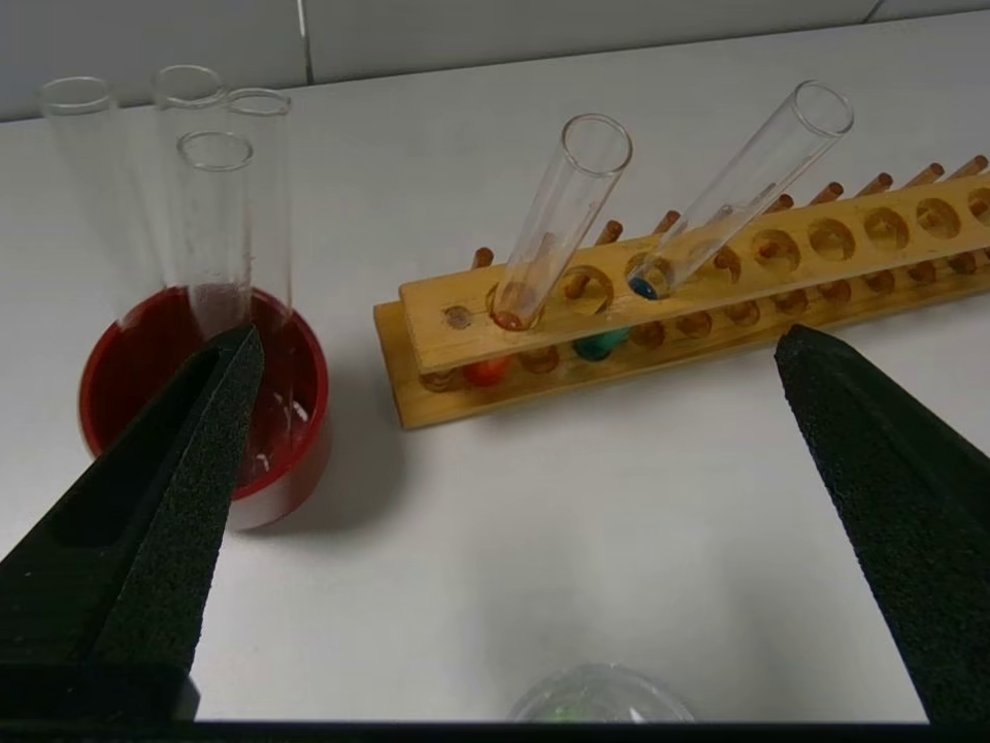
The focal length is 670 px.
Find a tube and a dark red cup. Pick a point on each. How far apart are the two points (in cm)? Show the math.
Tube: at (126, 225), depth ≈ 20.2 cm
Dark red cup: at (139, 354), depth ≈ 23.9 cm
Offset across the image ≈ 4.1 cm
Depth offset = 23.9 − 20.2 = 3.7 cm
Total distance = √(offset across the image² + depth offset²) = √(4.1² + 3.7²) = 5.5 cm
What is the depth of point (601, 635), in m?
0.30
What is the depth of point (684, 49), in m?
0.44
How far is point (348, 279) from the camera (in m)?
0.34
